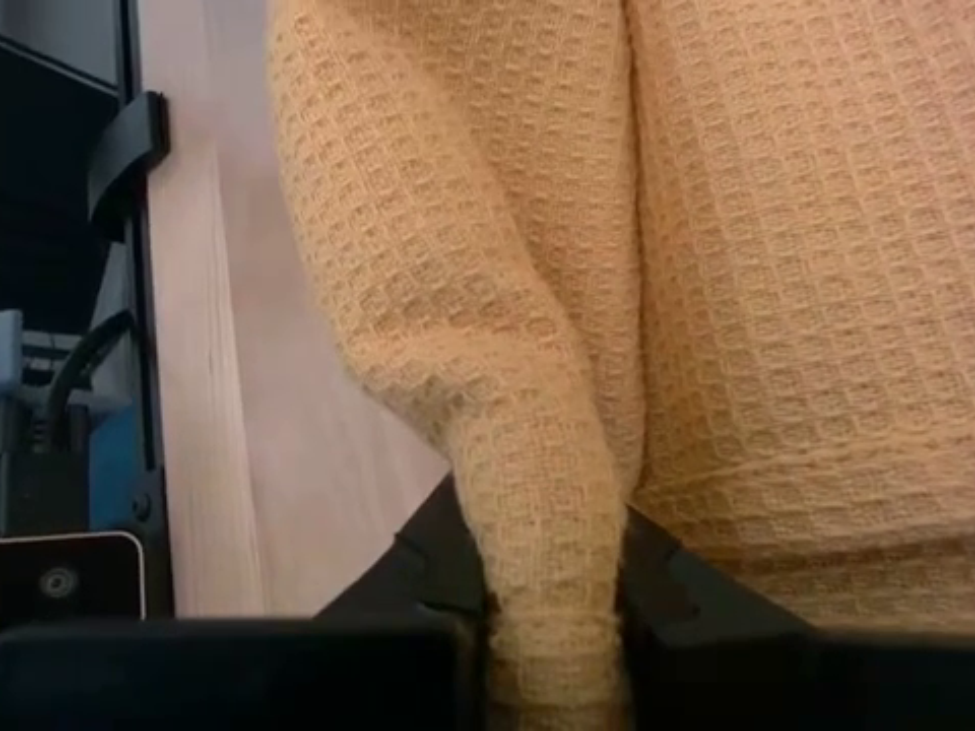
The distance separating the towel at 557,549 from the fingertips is 0.038 m.
